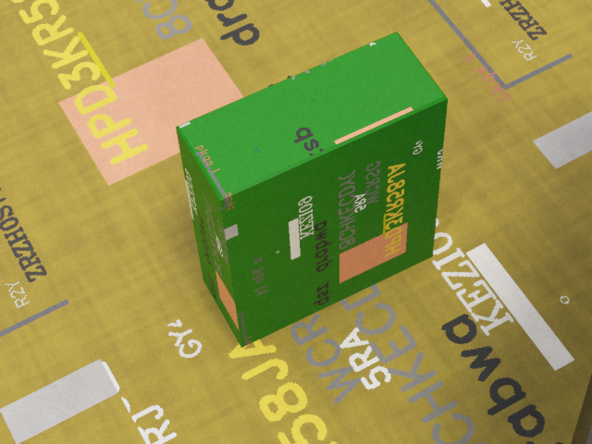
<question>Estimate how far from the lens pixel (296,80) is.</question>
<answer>Maybe 40.1 centimeters.</answer>
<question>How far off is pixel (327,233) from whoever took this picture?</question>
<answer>Maybe 42.3 centimeters.</answer>
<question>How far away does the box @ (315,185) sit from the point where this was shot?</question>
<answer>I'd estimate 39.7 centimeters.</answer>
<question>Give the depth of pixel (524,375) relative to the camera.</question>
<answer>44.5 centimeters or so.</answer>
